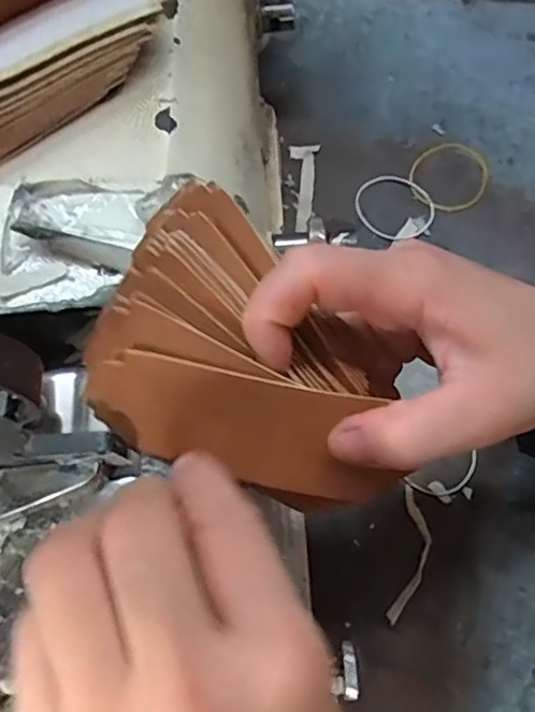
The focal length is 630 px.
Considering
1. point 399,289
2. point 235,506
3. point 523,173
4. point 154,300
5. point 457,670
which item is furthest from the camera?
point 523,173

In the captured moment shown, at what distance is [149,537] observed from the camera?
149 mm

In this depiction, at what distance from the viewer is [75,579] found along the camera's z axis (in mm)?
148

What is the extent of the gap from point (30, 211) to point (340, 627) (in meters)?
0.248

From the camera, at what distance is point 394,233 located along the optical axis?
1.344 ft

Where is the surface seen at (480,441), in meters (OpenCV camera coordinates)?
(0.067, 0.027, 0.191)

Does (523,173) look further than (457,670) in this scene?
Yes

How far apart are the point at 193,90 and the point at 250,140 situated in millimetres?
48

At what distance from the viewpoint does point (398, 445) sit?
7.33 inches

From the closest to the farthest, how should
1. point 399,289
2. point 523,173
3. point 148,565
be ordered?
point 148,565
point 399,289
point 523,173

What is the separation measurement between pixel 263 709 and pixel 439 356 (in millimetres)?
121

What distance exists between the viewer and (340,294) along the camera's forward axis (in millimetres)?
200

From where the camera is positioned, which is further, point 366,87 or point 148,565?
point 366,87

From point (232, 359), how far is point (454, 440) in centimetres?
7.6

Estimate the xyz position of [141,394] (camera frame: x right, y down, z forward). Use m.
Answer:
(-0.042, 0.013, 0.218)

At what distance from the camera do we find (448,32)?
462 millimetres

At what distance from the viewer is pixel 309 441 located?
0.697ft

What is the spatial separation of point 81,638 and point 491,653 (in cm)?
24.9

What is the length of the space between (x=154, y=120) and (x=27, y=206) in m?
0.066

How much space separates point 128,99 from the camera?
289 mm

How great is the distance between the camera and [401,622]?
1.058ft

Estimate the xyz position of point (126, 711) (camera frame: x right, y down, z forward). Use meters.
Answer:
(-0.029, 0.074, 0.134)

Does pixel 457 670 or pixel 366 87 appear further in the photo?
pixel 366 87
